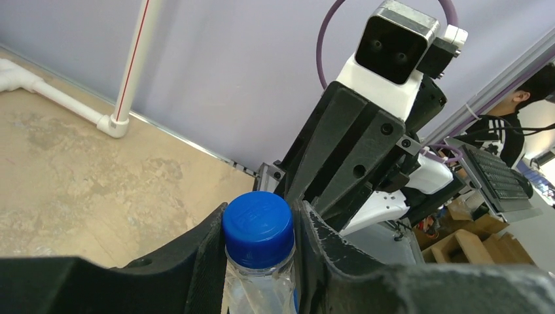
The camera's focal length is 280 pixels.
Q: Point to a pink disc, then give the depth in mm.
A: not in view
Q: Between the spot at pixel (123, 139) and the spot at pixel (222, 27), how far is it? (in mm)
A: 310 millimetres
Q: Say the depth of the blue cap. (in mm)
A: 115 millimetres
